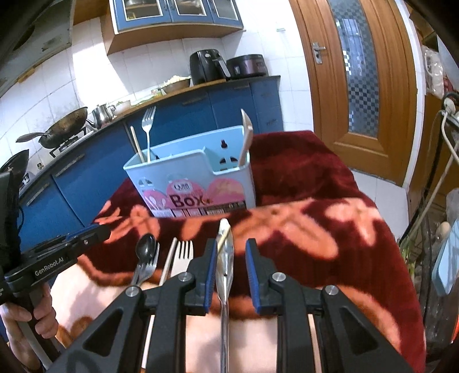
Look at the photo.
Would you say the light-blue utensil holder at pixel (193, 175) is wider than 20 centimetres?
no

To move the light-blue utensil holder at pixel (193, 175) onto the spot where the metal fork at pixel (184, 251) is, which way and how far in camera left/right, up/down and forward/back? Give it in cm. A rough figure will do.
left by 1 centimetre, down by 10 centimetres and back by 1 centimetre

